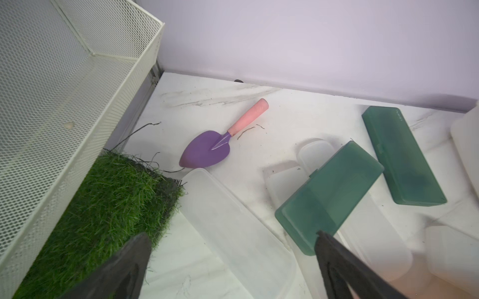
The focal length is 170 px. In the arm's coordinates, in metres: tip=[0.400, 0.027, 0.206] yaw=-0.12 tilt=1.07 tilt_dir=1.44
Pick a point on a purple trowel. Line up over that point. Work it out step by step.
Purple trowel: pixel (208, 148)
Spot straight below the gripper: (233, 258)
Offset right in the image ≈ -0.050 m
Offset up in the image ≈ 0.172 m
Image right, in the arm's axes = (cos(yaw), sin(yaw)) = (cos(-0.12), sin(-0.12)) = (0.993, -0.120)
Image up, in the arm's axes = (-sin(yaw), cos(yaw)) = (0.120, 0.993)
Move = offset right · image right + offset up · image up = -0.050 · (0.993, -0.120) + 0.172 · (0.120, 0.993) = (-0.029, 0.177) m
New position = tip + move = (0.400, 0.027) + (-0.029, 0.177) = (0.371, 0.204) m
Length of the move = √((-0.029)² + 0.177²) = 0.179 m
Lined up already (within 0.02 m)? 0.179 ≥ 0.02, so no
